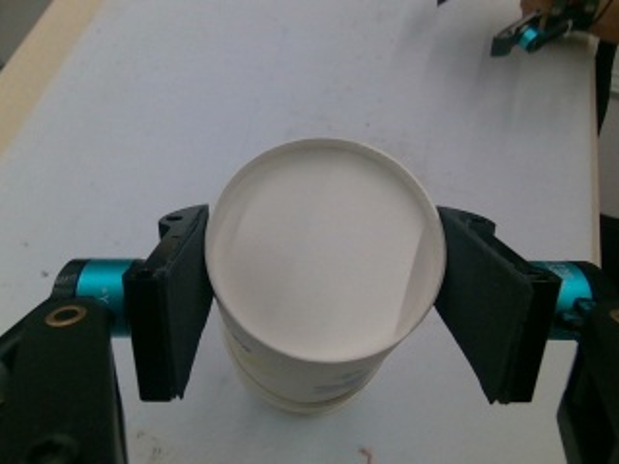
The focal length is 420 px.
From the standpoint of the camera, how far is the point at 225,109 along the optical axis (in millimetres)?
386

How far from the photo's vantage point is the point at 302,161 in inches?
3.59

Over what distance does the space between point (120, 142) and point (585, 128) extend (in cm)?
42.5

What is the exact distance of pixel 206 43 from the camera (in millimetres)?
418

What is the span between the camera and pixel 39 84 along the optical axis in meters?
0.40

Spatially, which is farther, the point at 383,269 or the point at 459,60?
the point at 459,60

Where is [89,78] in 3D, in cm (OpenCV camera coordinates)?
(-21.3, -14.9, 39.2)

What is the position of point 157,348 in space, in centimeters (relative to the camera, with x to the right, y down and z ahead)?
(-2.7, 2.1, 7.3)

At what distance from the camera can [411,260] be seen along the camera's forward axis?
85mm

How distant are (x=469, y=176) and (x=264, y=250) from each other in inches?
12.89

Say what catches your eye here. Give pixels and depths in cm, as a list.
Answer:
- top paper cup [324,252]: 8.5 cm

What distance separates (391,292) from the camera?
8.3 cm

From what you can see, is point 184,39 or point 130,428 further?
point 184,39

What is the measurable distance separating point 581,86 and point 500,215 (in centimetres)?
18.1

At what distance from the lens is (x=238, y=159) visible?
0.36m

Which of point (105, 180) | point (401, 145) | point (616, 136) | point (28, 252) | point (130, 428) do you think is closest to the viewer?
point (130, 428)

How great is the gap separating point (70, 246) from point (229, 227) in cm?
29.4

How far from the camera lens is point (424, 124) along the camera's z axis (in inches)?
15.47
